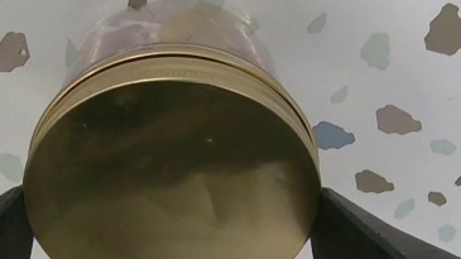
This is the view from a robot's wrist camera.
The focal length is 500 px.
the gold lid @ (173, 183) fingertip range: 0.022 m.
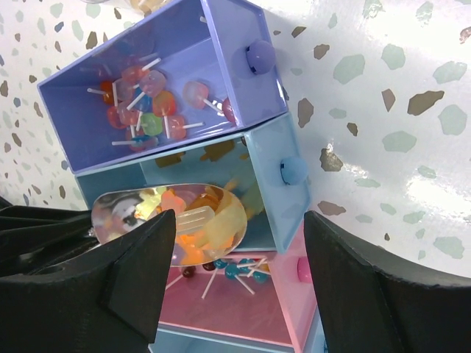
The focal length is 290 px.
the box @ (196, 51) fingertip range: 0.148 m.
